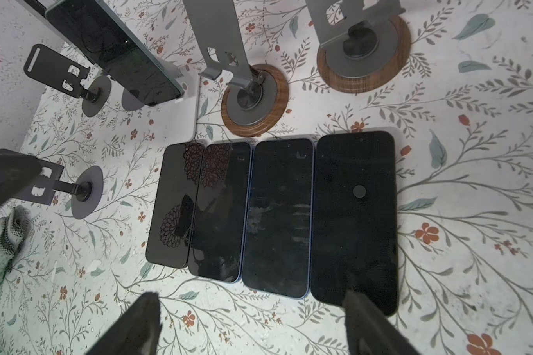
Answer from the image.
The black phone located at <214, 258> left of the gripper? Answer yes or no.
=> Yes.
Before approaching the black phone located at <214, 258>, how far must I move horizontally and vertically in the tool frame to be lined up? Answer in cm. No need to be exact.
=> Left: 4 cm and down: 13 cm.
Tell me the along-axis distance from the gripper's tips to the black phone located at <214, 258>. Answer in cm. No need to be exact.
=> About 15 cm.
